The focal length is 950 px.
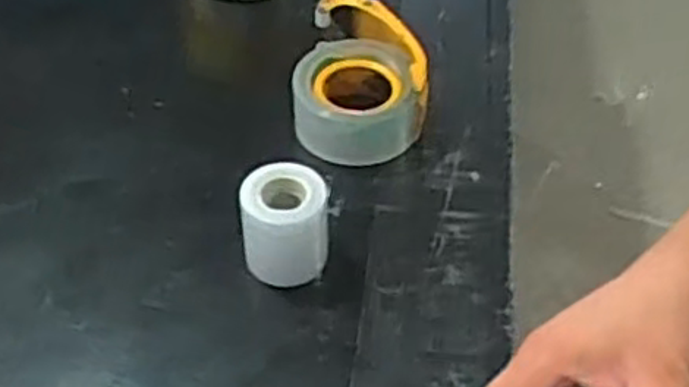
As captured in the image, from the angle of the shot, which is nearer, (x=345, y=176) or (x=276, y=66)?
(x=345, y=176)

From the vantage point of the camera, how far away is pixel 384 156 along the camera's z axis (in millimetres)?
777

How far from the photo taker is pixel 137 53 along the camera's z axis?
2.899ft

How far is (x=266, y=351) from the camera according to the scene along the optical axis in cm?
64.6

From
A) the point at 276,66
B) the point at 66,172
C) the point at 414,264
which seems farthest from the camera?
the point at 276,66

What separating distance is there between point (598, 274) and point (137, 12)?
1408 millimetres

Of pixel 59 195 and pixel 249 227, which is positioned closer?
pixel 249 227

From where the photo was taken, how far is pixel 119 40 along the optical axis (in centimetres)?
90.5

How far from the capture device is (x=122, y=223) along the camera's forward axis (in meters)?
0.73

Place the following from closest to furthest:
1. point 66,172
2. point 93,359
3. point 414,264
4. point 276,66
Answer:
point 93,359 < point 414,264 < point 66,172 < point 276,66

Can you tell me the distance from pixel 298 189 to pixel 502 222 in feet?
0.56

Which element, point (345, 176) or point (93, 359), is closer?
point (93, 359)

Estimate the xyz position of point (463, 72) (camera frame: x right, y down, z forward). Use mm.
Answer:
(108, -109, 869)

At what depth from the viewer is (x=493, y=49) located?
2.902 feet

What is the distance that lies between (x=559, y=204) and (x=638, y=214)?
16.6 cm

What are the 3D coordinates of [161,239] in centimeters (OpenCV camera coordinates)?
(-14.0, 3.5, 72.4)

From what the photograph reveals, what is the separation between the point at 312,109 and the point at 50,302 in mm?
248

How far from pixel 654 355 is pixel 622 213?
1.81 metres

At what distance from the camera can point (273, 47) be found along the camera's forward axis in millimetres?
894

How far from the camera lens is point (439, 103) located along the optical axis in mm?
826

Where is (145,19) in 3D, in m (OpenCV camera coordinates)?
(-0.195, -0.171, 0.932)

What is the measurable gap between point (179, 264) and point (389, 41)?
0.876ft

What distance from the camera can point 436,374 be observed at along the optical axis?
62.9cm
